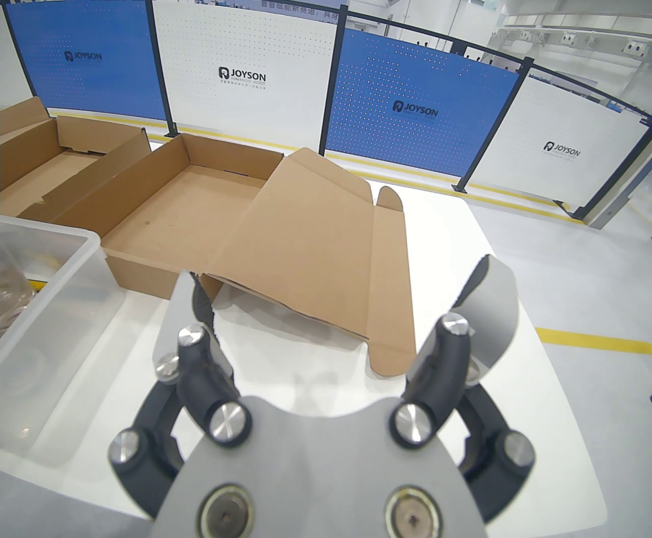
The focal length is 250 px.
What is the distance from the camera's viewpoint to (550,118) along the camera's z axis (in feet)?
6.39

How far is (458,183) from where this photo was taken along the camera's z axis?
250.3cm

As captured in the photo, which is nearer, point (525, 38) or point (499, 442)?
point (499, 442)

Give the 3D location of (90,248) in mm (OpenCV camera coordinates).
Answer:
(-223, -10, 217)

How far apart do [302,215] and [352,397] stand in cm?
25.6

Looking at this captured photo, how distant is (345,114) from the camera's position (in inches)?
85.13

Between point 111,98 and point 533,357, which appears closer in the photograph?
point 533,357

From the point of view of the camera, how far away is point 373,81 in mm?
1957

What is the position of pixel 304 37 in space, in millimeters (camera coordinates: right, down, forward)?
(-171, -1708, 1789)

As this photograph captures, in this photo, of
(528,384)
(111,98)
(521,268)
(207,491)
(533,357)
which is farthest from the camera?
(111,98)

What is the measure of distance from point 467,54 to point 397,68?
56.6cm

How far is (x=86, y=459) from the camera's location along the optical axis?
18.5 cm

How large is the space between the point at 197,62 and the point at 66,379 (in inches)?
103.32

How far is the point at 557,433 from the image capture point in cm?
26.0

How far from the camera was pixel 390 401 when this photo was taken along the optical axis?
0.06 m

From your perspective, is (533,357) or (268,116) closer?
(533,357)

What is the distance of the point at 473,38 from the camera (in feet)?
7.40

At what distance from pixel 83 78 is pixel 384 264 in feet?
11.08

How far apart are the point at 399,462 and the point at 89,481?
11.18 inches

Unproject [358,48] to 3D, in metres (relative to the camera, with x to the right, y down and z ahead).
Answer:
(0.244, -1.628, 1.804)

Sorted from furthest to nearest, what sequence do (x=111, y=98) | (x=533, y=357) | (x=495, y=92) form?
1. (x=111, y=98)
2. (x=495, y=92)
3. (x=533, y=357)

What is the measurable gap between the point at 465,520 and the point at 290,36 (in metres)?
2.51

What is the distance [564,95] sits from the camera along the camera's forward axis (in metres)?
1.81
